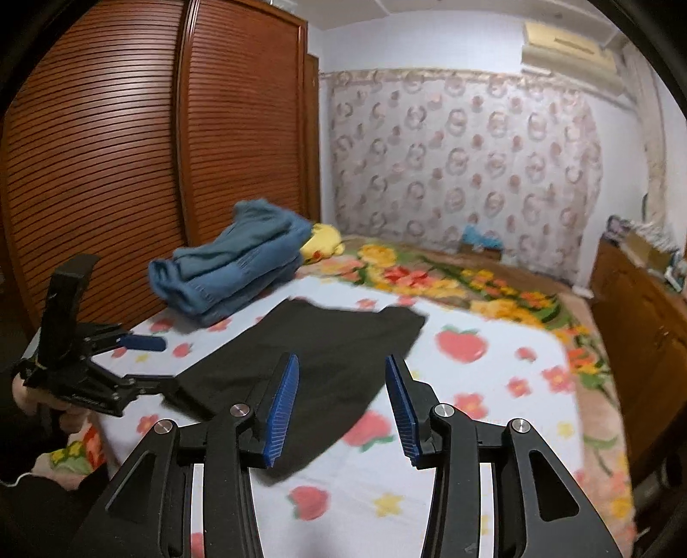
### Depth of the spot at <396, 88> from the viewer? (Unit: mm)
Approximately 1688 millimetres.

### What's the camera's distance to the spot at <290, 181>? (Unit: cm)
Approximately 124.0 centimetres.

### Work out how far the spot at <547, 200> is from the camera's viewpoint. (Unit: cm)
Approximately 149.0 centimetres.

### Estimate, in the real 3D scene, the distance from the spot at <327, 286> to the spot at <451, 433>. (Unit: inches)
Approximately 17.5 inches.

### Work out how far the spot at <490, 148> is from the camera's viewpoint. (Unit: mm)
Approximately 1588 millimetres.

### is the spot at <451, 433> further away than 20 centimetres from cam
Nope.

